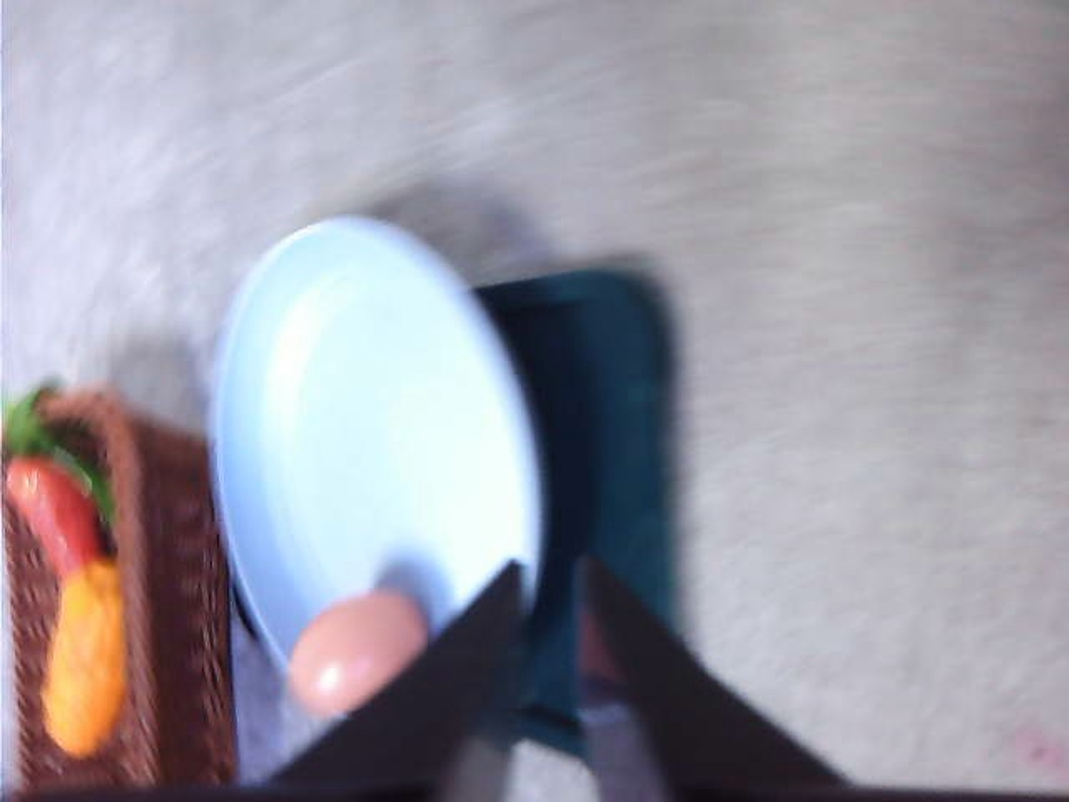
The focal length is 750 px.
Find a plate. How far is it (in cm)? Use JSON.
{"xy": [376, 458], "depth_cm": 31.3}
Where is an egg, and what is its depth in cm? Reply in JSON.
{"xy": [364, 639], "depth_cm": 28.1}
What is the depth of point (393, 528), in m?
0.310
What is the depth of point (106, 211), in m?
0.505
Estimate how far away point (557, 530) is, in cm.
25.3
